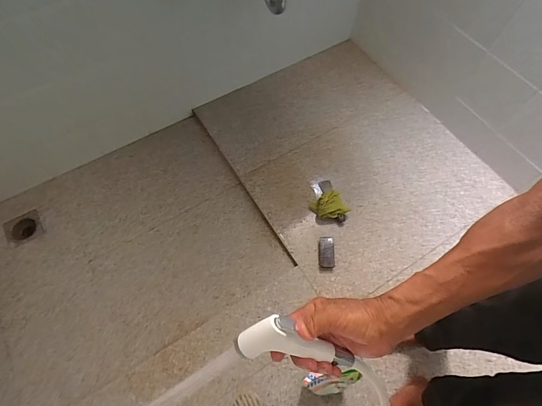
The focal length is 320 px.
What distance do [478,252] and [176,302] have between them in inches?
36.55

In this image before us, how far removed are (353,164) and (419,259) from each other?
0.416 meters

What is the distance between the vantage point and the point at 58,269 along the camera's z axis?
1.096 metres

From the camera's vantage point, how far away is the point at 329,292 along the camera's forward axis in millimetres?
1051

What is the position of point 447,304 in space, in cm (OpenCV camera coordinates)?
(19.2, 11.1, 35.3)

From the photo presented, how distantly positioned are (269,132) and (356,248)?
577 millimetres

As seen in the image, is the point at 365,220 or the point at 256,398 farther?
the point at 365,220

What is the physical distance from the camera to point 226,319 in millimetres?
1023

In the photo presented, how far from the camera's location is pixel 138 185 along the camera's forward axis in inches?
48.57

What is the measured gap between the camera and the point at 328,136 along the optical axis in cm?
131.8

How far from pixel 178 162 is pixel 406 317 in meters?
1.112

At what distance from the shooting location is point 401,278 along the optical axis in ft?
3.506

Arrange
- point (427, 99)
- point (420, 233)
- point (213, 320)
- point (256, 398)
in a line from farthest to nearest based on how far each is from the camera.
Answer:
1. point (427, 99)
2. point (420, 233)
3. point (213, 320)
4. point (256, 398)

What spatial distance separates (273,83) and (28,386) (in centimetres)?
138.7

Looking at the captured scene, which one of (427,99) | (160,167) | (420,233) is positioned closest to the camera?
(420,233)

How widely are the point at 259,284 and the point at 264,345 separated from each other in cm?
71.5

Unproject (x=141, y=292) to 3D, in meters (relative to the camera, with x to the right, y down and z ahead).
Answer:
(-0.427, 0.294, 1.068)

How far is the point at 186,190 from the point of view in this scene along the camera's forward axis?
1.232 m

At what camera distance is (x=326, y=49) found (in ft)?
4.893

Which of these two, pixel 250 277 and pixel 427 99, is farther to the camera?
pixel 427 99

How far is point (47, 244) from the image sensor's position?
1.137 metres

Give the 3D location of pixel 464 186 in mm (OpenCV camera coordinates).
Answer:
(728, -61, 1219)

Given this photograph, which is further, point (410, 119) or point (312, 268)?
point (410, 119)
